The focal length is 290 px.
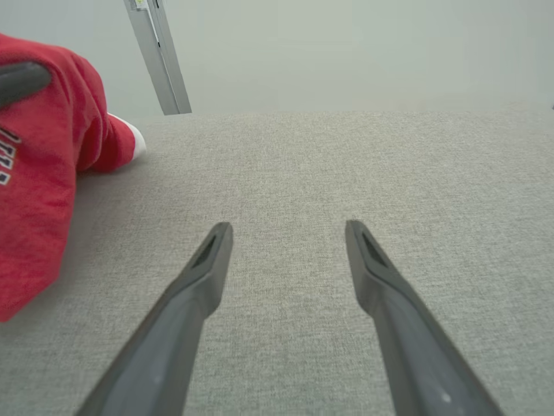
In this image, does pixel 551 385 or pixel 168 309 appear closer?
pixel 168 309

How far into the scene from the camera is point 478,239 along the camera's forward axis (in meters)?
0.19

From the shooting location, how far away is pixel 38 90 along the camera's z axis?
140 millimetres

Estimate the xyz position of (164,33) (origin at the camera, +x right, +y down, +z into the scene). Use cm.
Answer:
(-23.5, -36.6, 58.9)

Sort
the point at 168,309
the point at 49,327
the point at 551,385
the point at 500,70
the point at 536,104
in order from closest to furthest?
the point at 168,309 < the point at 551,385 < the point at 49,327 < the point at 536,104 < the point at 500,70

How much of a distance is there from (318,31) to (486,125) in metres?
0.42

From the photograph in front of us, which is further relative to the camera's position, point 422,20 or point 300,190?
point 422,20

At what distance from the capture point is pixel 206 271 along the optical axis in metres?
0.08

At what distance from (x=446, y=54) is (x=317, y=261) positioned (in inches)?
25.92

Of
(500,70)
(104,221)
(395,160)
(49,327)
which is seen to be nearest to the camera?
(49,327)

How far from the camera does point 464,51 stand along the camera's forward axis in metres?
0.60

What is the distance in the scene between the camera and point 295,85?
0.66m

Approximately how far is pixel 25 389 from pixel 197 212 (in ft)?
0.46

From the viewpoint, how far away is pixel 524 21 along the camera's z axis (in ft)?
1.84

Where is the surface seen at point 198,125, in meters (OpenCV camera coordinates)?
(-0.097, -0.101, 0.351)

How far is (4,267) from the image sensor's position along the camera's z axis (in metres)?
0.14

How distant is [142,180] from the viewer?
26.0 cm

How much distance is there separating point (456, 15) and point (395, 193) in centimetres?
57.2

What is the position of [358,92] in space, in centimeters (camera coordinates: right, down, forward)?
(19.2, -27.1, 66.5)

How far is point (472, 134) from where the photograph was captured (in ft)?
0.95

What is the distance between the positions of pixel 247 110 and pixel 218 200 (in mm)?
523
